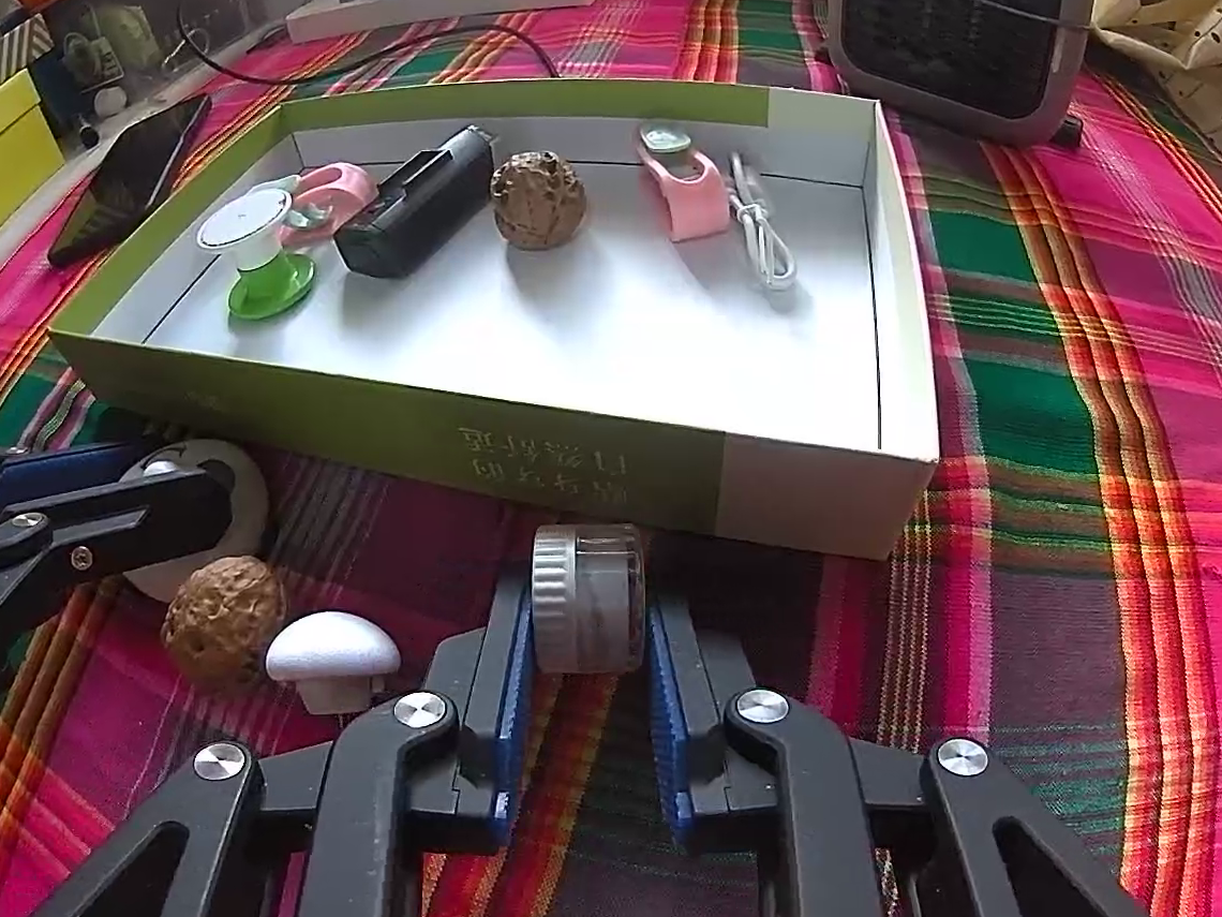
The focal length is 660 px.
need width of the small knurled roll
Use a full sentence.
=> Width-wise, the small knurled roll comes in at 0.019 meters.
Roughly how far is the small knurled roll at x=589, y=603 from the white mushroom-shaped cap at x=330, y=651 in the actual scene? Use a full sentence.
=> The real-world distance between the small knurled roll and the white mushroom-shaped cap is approximately 0.046 meters.
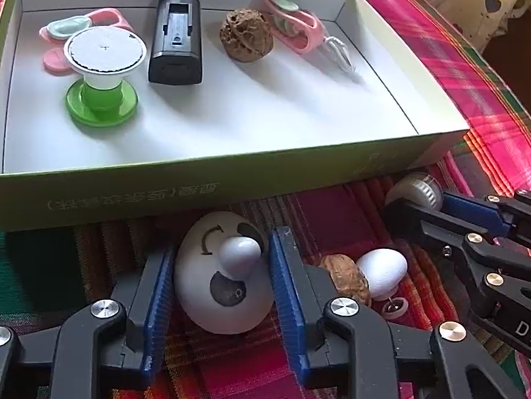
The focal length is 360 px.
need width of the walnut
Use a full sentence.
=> Width-wise, the walnut comes in at 0.027 meters.
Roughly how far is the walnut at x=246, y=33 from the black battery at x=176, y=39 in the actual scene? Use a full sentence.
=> The real-world distance between the walnut and the black battery is approximately 0.043 meters.
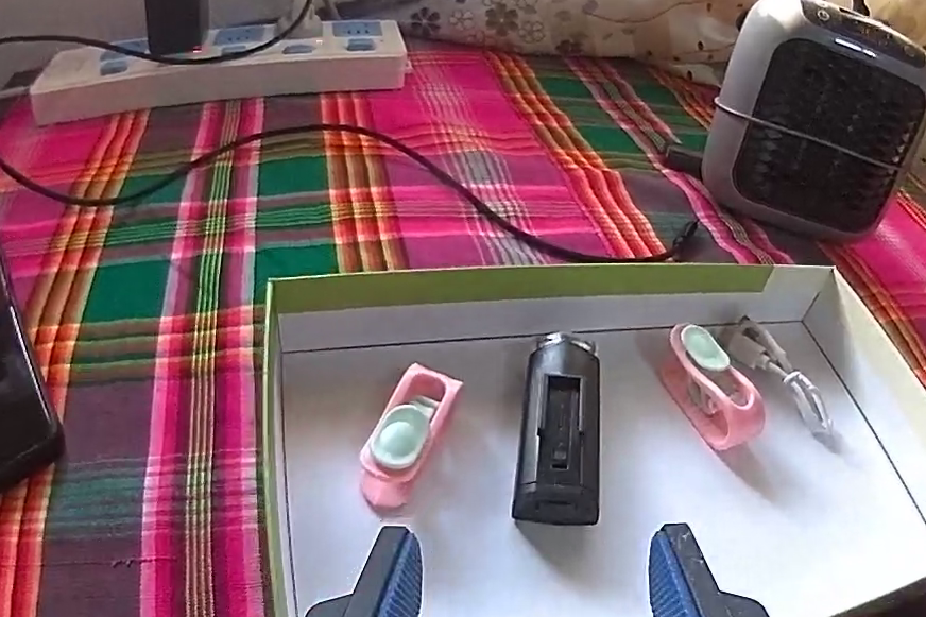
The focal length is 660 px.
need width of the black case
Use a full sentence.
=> Width-wise, the black case comes in at 0.025 meters.
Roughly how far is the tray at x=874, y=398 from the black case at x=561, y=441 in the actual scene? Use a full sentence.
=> The real-world distance between the tray and the black case is approximately 0.152 meters.
